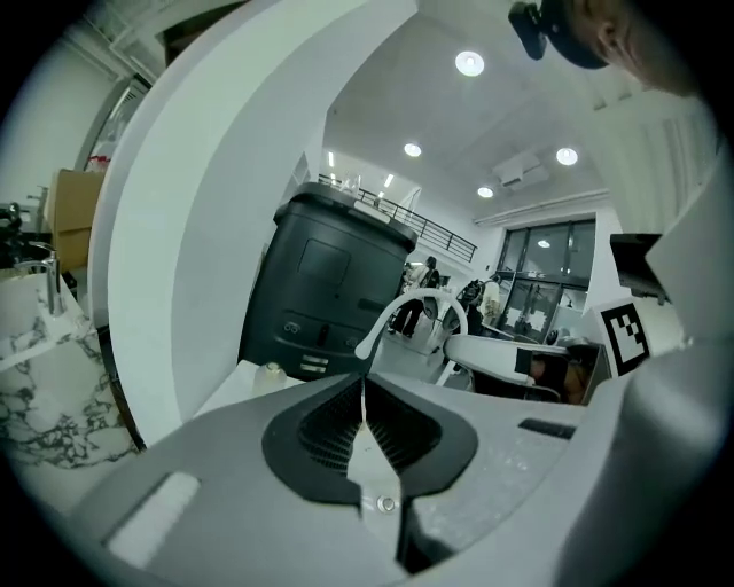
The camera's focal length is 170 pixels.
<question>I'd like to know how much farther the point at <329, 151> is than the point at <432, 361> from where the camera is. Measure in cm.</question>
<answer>254</answer>
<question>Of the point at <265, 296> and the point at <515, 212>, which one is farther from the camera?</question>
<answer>point at <515, 212></answer>
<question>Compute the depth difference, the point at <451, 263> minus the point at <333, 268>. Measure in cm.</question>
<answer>611</answer>
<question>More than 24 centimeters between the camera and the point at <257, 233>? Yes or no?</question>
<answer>Yes</answer>
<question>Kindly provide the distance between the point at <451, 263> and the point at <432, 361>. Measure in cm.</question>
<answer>541</answer>
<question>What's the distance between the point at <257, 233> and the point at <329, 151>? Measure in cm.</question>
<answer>667</answer>
